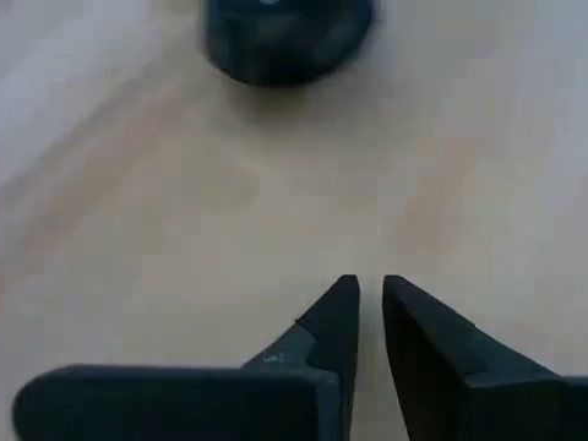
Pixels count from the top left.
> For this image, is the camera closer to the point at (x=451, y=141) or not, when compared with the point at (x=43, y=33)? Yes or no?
yes
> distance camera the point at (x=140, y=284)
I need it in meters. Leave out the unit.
0.12
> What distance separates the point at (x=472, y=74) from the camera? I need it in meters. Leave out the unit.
0.14
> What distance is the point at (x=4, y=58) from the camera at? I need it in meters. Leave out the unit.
0.18
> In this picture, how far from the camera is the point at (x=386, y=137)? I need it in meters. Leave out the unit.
0.13
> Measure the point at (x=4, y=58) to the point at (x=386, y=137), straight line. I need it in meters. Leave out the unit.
0.17
